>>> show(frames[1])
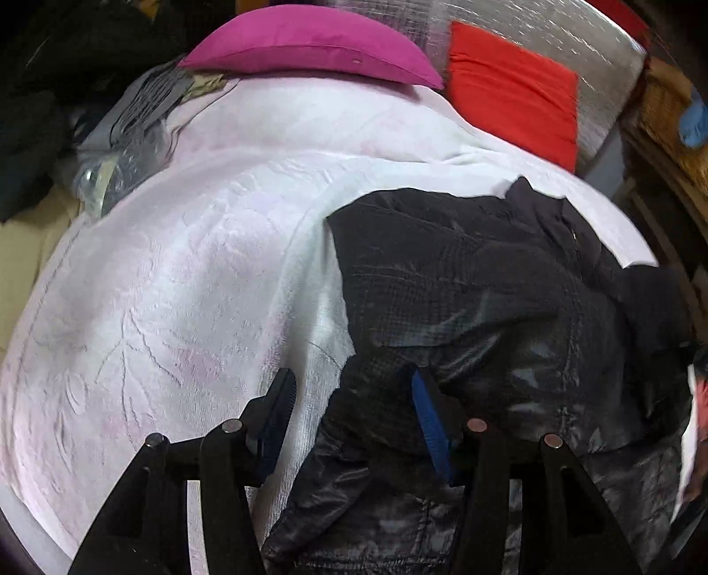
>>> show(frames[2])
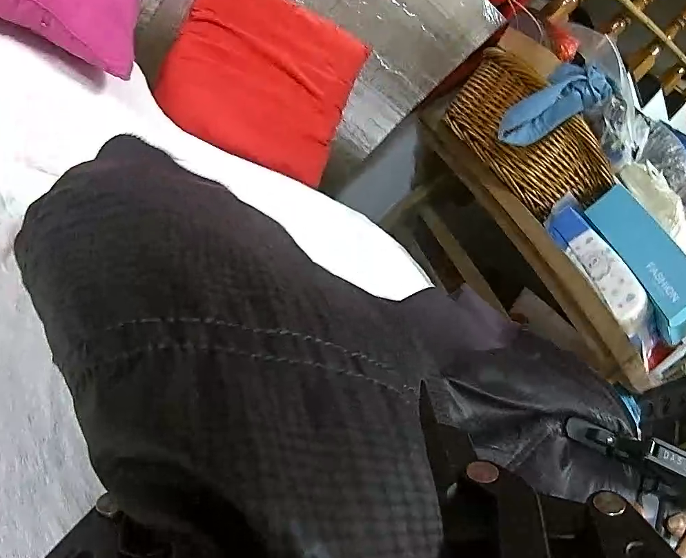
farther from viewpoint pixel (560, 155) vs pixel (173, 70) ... pixel (560, 155)
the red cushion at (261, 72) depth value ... 723 mm
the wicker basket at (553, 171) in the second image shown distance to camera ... 771 mm
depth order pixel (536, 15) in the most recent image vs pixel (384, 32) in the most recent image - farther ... pixel (384, 32) in the most recent image
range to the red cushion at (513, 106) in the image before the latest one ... 437 mm
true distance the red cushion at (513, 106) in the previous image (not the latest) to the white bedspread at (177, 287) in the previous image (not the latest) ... 749 mm
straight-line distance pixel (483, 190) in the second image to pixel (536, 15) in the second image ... 438 mm
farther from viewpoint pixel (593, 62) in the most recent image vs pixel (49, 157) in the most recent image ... pixel (593, 62) in the most recent image
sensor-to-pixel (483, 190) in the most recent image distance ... 884 mm
